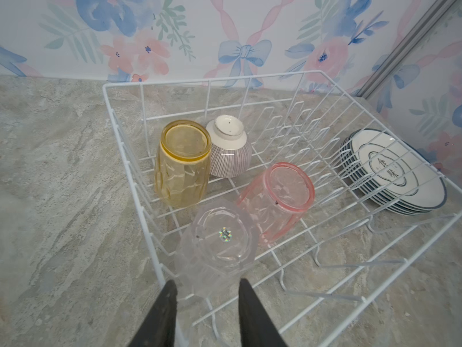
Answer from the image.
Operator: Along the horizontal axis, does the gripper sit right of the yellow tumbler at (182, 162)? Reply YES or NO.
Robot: YES
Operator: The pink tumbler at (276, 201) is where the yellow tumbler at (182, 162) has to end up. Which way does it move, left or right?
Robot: right
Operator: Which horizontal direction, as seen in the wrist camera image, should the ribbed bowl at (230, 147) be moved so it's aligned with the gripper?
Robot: left
